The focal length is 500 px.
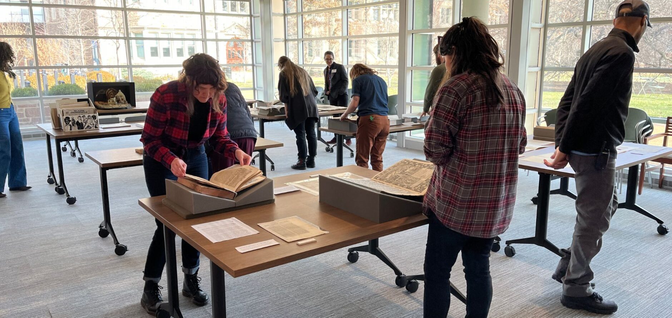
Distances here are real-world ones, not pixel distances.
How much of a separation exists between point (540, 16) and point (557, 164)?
4.35m

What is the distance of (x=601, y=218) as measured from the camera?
258cm

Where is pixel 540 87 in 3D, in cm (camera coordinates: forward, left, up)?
(653, -269, 95)

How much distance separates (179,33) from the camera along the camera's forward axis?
34.9 ft

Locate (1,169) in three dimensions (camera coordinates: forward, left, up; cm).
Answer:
(521, 351, -11)

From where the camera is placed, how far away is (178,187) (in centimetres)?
214

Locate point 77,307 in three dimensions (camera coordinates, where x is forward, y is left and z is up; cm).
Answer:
(281, 146, -84)

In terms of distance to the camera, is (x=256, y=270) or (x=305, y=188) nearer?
(x=256, y=270)

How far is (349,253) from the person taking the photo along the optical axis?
3.39 m

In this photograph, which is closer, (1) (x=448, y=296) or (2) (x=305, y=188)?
(1) (x=448, y=296)

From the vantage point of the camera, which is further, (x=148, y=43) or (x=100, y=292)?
(x=148, y=43)

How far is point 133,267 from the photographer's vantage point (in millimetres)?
3385

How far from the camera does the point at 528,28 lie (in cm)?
621

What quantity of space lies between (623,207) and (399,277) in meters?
2.38

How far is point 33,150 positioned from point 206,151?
5.77 meters

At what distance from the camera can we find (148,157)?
259 cm

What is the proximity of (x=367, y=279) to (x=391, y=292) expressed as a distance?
8.6 inches

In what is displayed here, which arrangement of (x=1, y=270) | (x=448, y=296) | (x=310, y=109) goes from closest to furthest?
(x=448, y=296) → (x=1, y=270) → (x=310, y=109)

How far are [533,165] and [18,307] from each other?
3.15 meters

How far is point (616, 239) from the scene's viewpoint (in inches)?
150

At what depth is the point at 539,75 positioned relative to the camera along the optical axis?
21.4 feet

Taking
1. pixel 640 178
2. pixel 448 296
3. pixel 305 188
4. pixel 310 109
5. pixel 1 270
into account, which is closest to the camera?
pixel 448 296

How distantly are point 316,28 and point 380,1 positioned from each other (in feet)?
6.88
